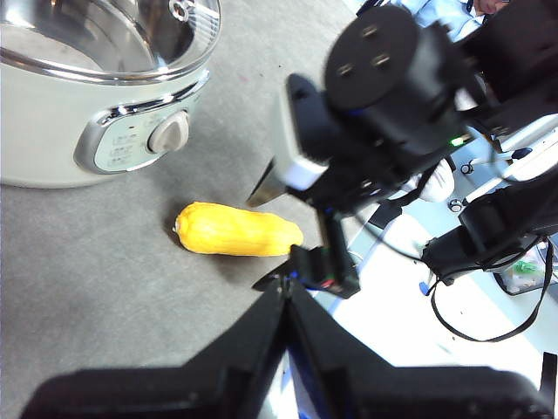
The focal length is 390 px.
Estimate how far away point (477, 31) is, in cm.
22.7
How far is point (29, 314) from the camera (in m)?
0.27
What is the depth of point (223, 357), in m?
0.08
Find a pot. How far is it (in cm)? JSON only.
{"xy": [105, 131], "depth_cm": 25.4}
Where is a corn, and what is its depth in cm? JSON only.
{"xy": [236, 230], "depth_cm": 35.4}
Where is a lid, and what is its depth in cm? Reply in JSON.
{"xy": [105, 36], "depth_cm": 37.9}
